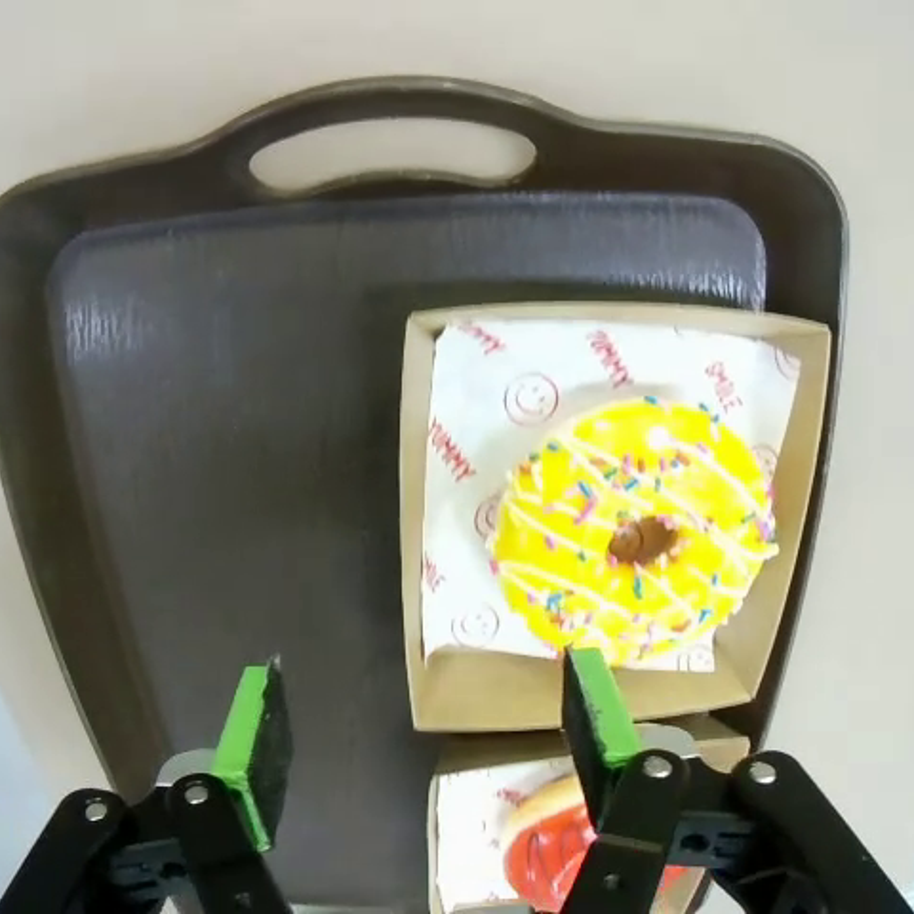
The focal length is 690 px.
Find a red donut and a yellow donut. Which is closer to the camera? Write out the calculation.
Red donut: pixel (537, 848), depth ≈ 26.8 cm
Yellow donut: pixel (633, 530), depth ≈ 21.8 cm
Depths: 21.8 < 26.8
Answer: yellow donut
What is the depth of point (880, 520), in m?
0.262
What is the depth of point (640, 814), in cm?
9.6
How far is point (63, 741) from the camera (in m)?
0.286
